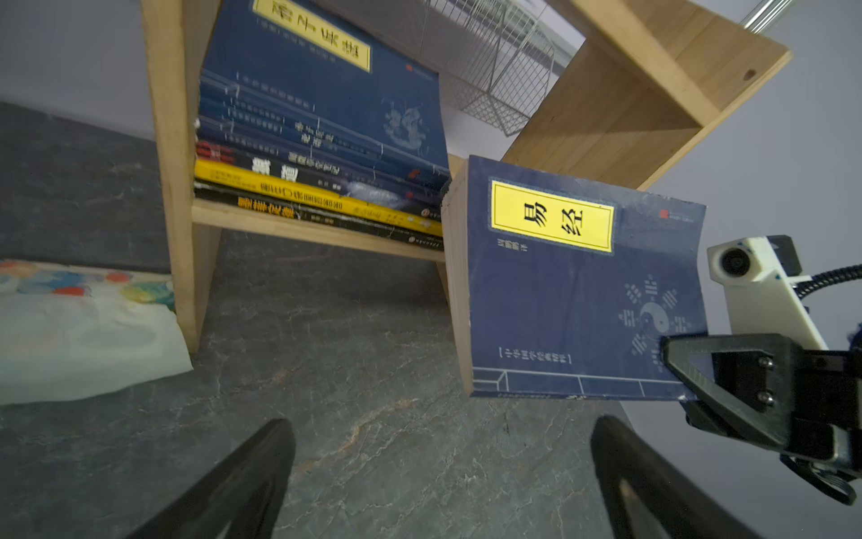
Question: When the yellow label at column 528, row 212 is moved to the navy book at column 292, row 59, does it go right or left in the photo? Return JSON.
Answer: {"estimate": "left"}

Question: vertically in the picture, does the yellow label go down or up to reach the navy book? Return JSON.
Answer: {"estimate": "up"}

